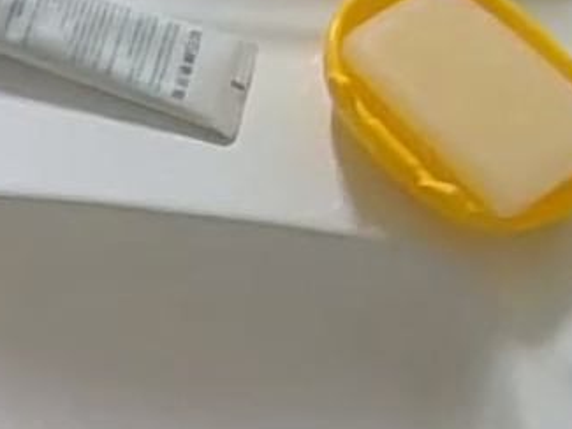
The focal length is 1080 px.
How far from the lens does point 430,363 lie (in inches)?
20.92

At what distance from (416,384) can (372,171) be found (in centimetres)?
10.2

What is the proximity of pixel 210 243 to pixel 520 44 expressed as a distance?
0.162 m

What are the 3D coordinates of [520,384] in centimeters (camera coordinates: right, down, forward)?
(9.2, 6.8, 48.6)

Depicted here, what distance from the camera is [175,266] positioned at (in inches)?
20.60

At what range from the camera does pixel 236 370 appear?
1.783 feet

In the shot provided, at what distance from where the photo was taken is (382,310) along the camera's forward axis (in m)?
0.526

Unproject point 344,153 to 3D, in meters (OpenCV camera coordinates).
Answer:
(0.025, -0.028, 0.514)

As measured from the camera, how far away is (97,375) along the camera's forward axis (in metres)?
0.538

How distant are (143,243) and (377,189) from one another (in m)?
0.110

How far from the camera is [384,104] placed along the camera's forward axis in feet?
1.588

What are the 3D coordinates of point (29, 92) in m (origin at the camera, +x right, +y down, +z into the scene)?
(-0.122, -0.059, 0.507)

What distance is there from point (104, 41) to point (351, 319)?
0.571 ft

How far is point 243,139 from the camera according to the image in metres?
0.522

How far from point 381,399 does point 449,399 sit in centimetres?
3.0

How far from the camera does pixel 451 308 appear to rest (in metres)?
0.520

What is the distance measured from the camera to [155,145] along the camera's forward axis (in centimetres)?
51.5

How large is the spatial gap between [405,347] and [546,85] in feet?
0.439
